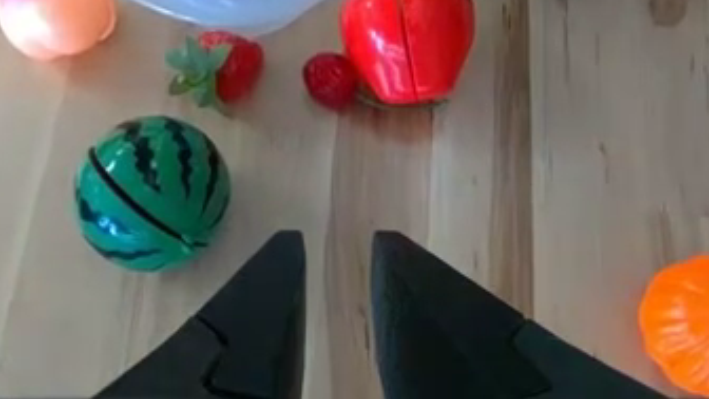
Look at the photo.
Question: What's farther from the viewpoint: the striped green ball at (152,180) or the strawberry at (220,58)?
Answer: the strawberry

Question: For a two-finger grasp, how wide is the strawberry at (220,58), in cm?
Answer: 4 centimetres

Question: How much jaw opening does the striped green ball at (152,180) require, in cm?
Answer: 6 centimetres

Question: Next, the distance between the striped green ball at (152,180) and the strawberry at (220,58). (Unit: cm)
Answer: 8 centimetres

